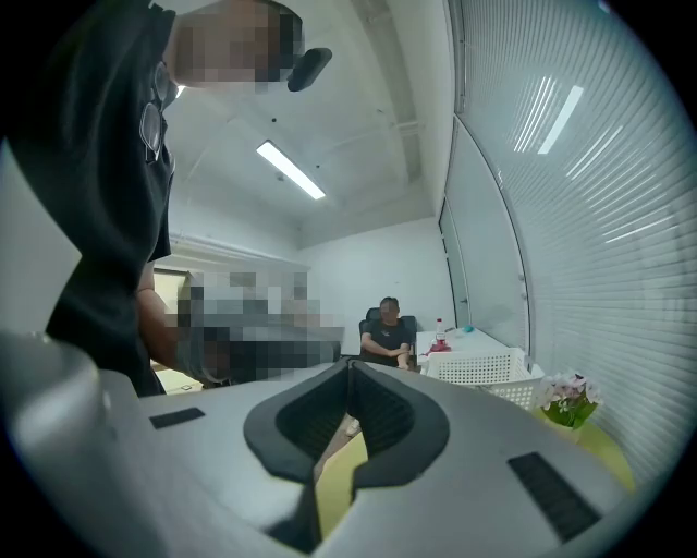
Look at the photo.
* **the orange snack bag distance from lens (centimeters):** orange snack bag not visible
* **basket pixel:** (x=478, y=370)
